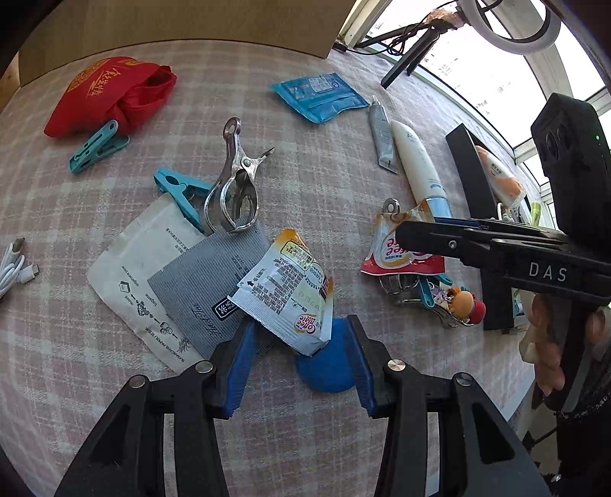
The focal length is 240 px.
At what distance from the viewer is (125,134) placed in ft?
0.41

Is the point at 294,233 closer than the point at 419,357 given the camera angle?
Yes

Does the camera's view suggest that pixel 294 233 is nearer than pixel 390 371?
No

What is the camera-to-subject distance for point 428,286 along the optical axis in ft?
0.57

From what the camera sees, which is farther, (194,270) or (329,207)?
(329,207)

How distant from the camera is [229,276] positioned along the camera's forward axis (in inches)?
4.79

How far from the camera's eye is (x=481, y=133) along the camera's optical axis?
465mm

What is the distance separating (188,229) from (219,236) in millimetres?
20

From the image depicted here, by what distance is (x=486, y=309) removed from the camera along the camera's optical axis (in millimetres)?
229

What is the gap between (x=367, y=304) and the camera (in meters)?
0.17

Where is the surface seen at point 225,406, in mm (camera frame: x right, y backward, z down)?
(-25, -63, 48)

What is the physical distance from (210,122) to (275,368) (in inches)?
7.55

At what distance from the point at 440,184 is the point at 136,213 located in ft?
0.89

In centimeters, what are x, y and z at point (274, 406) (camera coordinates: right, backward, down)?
(-1.7, -12.7, 9.4)

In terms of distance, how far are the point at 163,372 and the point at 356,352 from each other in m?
0.11

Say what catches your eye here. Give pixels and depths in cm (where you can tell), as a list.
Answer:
- metal clip (233, 191): 13.4 cm
- blue round disc (325, 371): 13.1 cm
- toy keychain (464, 302): 17.5 cm
- black tray (472, 180): 26.7 cm
- white cable (15, 264)
- ring-light tripod (412, 57)

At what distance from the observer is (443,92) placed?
408mm

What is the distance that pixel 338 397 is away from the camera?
143mm
